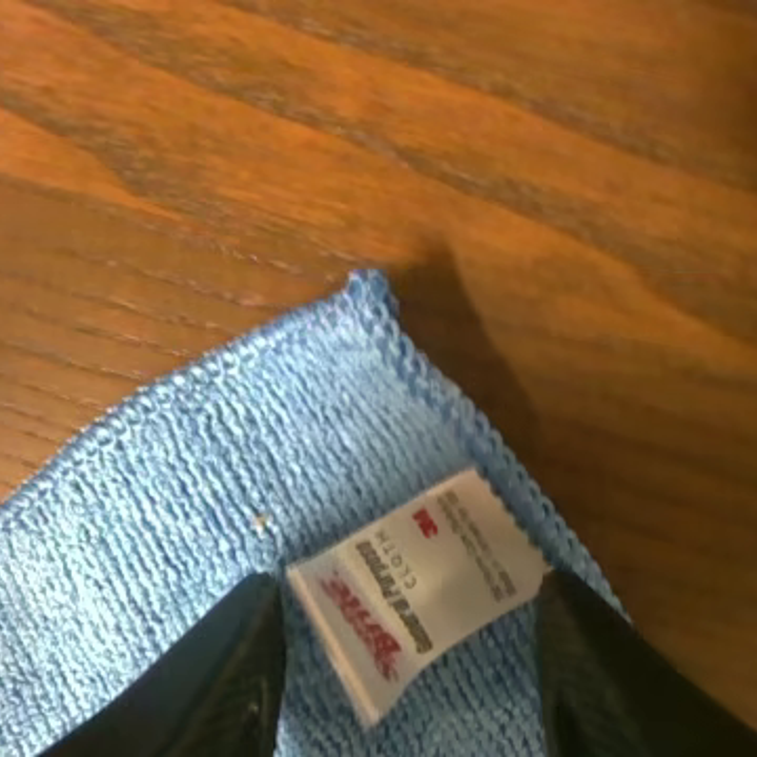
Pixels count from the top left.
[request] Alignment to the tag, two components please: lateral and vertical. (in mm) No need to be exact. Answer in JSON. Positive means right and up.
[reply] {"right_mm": 5, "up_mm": 14}
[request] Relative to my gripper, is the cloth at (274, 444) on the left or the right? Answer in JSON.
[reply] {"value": "left"}
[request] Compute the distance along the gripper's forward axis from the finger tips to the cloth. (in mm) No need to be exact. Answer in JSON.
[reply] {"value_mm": 9}
